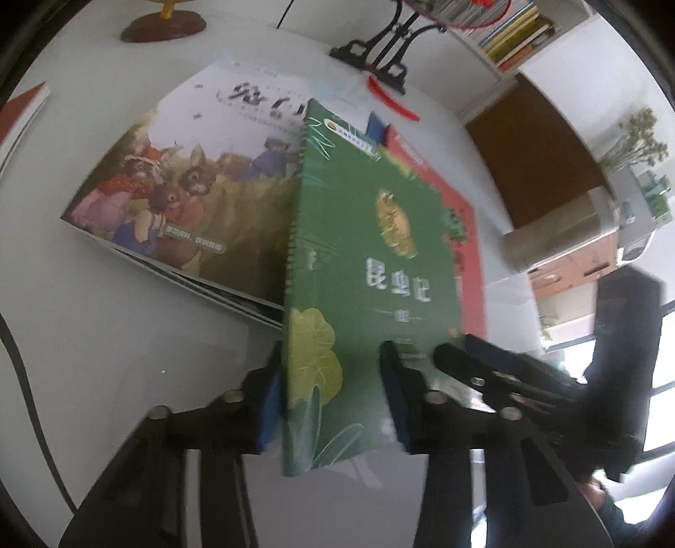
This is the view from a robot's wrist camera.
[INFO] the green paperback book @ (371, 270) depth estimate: 5.8 inches
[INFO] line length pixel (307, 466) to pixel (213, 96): 9.6 inches
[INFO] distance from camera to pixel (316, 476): 4.8 inches
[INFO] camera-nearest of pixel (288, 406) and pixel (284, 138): pixel (288, 406)
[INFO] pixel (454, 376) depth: 5.7 inches
